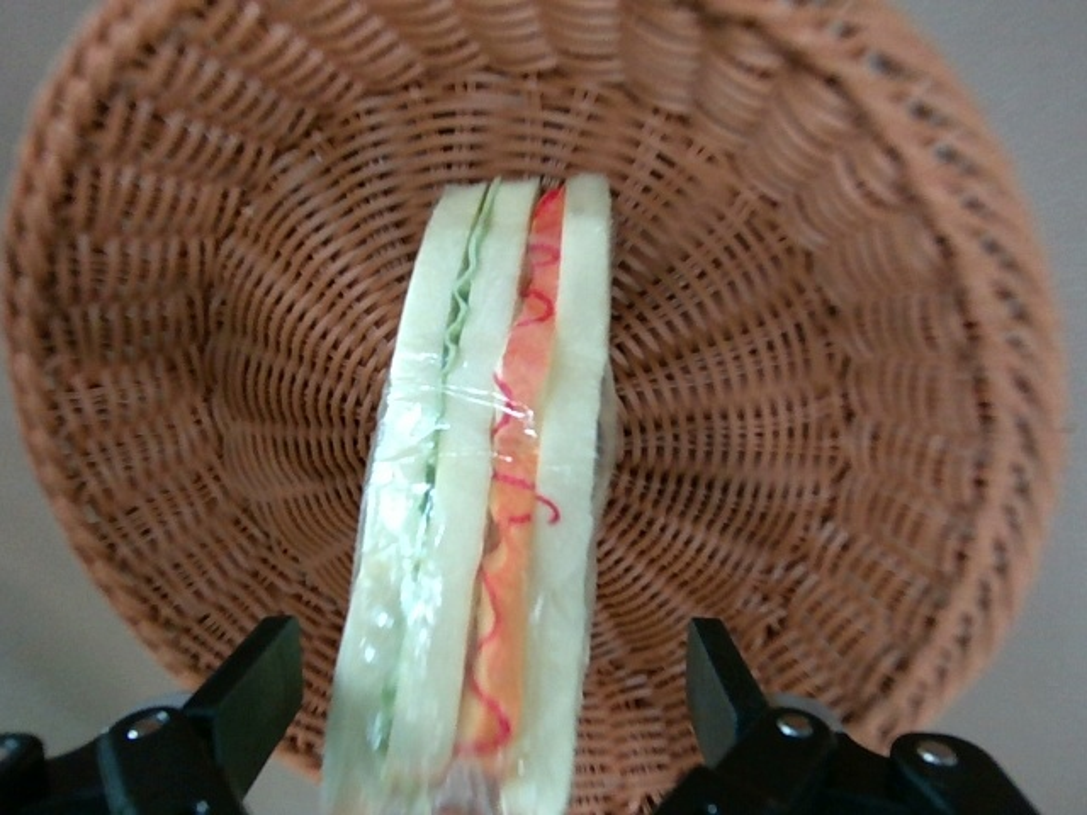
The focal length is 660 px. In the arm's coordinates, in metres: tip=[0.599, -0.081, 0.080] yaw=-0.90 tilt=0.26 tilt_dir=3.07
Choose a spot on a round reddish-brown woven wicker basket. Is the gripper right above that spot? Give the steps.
Round reddish-brown woven wicker basket: at (816, 340)
Spot straight below the gripper: (499, 627)
Offset right in the image ≈ 0.080 m
Offset up in the image ≈ 0.058 m
Image right, in the arm's axes = (cos(yaw), sin(yaw)) = (cos(-0.90), sin(-0.90)) = (0.622, -0.783)
Image up, in the arm's axes = (-sin(yaw), cos(yaw)) = (0.783, 0.622)
Move = offset right * image right + offset up * image up = 0.080 * (0.622, -0.783) + 0.058 * (0.783, 0.622) = (0.095, -0.027) m
Target = tip + move = (0.599, -0.081) + (0.095, -0.027) = (0.694, -0.108) m
Distance to move = sqrt(0.095^2 + (-0.027)^2) = 0.099 m
Lined up (within 0.02 m)? 0.099 >= 0.02, so no
